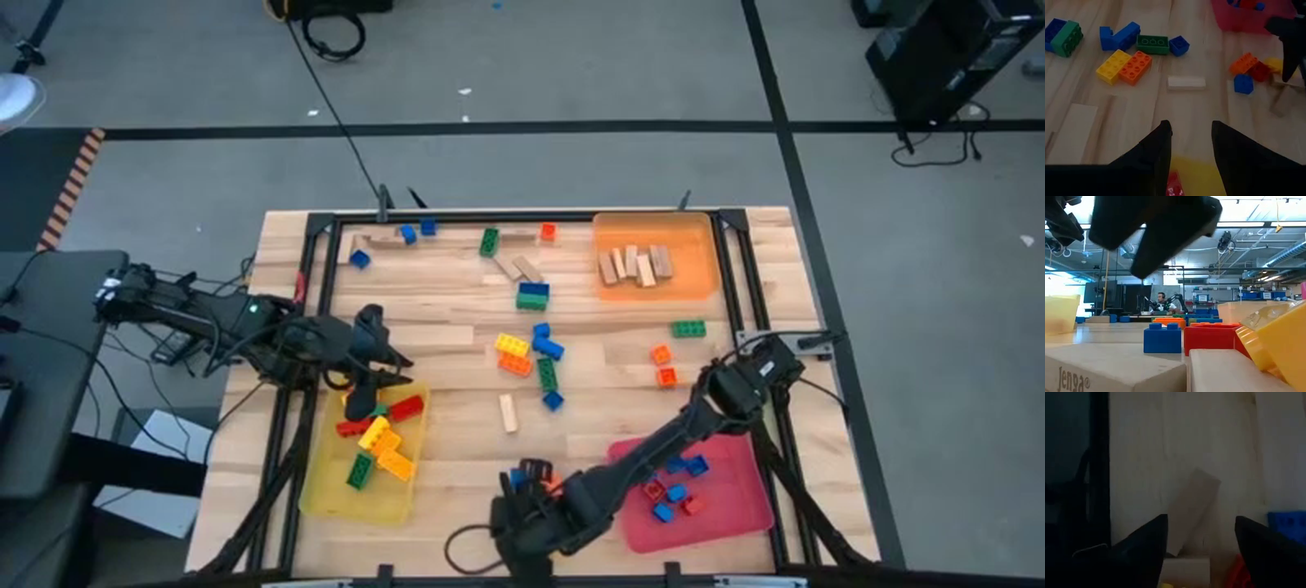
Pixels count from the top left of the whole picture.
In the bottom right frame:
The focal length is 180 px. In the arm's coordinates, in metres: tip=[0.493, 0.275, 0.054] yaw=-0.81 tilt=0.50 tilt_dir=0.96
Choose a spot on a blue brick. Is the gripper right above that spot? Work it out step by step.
Blue brick: pixel (1293, 527)
Where the gripper would land: (1204, 518)
Error right in the image ≈ 0.069 m
Error up in the image ≈ -0.006 m
Image right, in the arm's axes = (cos(yaw), sin(yaw)) = (cos(-0.81), sin(-0.81)) = (0.689, -0.724)
Image up, in the arm's axes = (-sin(yaw), cos(yaw)) = (0.724, 0.689)
Move = error right · image right + error up · image up = 0.069 · (0.689, -0.724) + (-0.006) · (0.724, 0.689) = (0.043, -0.054) m
Target = tip + move = (0.493, 0.275) + (0.043, -0.054) = (0.536, 0.221) m
Length of the move = √(0.043² + (-0.054)²) = 0.069 m
Lined up (within 0.02 m)? 0.069 ≥ 0.02, so no
